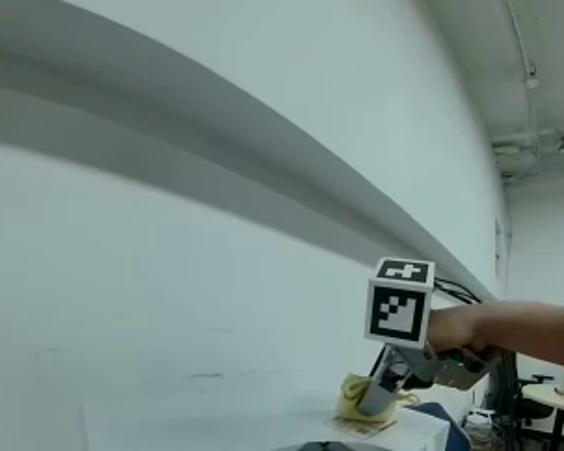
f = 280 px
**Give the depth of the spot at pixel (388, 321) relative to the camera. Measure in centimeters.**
24 centimeters.

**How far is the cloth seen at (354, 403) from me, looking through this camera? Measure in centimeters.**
29 centimeters.

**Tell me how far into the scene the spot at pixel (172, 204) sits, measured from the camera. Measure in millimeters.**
546 millimeters.

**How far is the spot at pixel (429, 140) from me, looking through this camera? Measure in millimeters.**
1156 millimeters.

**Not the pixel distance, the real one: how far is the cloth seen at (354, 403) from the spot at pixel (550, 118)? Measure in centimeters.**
338 centimeters.

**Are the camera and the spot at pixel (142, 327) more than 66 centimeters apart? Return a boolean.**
False

